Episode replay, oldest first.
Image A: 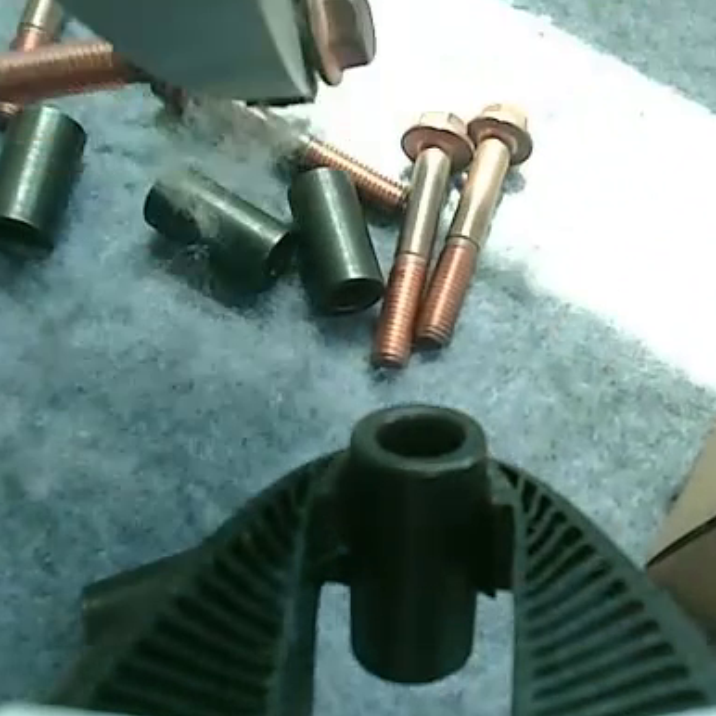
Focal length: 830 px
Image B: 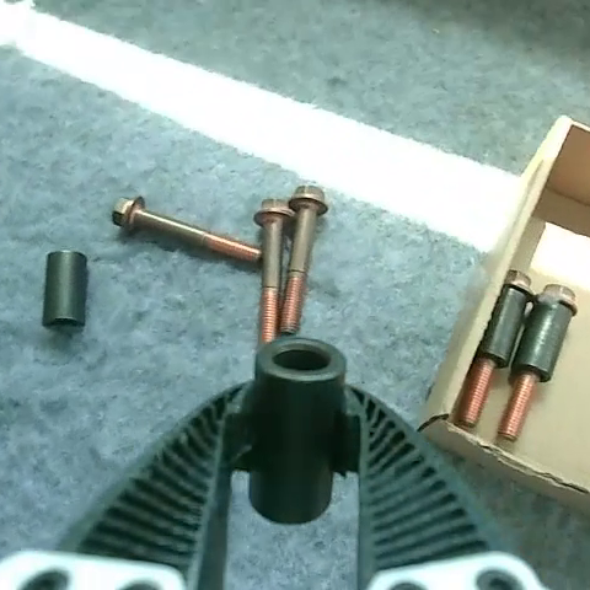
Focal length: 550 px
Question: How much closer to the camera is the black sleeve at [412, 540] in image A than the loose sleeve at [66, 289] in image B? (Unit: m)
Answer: 0.140 m.

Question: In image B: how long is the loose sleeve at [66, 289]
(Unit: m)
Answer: 0.035 m.

